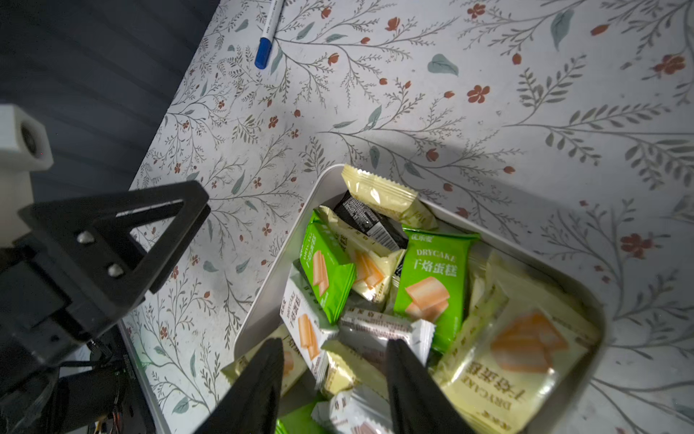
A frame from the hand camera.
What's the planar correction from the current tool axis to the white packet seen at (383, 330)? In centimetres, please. 3 right; 6 down
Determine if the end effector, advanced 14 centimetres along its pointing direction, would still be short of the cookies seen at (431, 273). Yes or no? No.
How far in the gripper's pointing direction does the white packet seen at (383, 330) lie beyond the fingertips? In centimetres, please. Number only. 5
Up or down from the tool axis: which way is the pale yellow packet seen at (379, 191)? up
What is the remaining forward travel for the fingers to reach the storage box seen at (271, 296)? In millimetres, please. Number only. 103
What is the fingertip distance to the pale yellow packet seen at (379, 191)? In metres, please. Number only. 0.09
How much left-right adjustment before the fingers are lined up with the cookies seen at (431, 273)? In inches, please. 3 right
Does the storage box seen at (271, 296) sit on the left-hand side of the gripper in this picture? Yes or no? Yes.
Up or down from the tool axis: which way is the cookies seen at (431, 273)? down
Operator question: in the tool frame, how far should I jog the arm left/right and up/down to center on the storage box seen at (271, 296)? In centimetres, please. 6 left; 7 down
